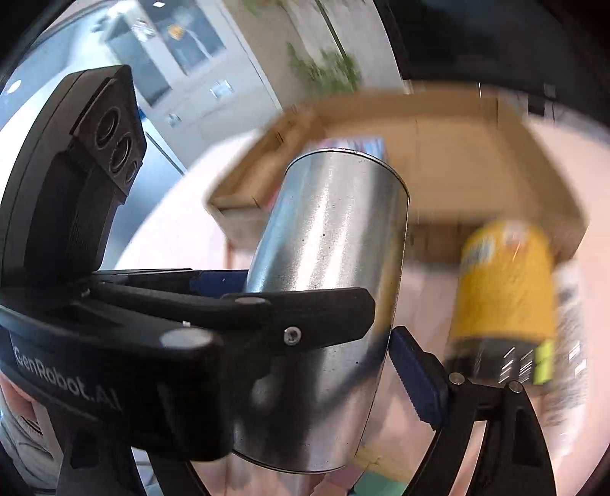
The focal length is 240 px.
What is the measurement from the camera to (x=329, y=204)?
4.14 inches

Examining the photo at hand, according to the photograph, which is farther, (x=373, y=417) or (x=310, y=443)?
(x=373, y=417)

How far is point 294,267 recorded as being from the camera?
0.096 m

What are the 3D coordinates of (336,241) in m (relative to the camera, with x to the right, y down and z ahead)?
(0.013, -0.009, 0.099)

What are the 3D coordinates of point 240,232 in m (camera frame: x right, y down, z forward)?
(-0.092, -0.042, 0.323)

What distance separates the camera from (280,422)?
79mm

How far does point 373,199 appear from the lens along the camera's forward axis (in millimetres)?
108

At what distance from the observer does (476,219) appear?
15.8cm

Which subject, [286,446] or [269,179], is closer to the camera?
[286,446]

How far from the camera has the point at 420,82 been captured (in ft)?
1.868

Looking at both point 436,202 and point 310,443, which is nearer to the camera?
point 310,443

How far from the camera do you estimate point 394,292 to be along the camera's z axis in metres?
0.108

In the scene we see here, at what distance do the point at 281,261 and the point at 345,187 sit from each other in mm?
46

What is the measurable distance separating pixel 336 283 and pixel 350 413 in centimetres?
5.8

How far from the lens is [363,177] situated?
0.362ft

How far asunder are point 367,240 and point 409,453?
18.1 cm

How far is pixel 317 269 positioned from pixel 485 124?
0.512 meters
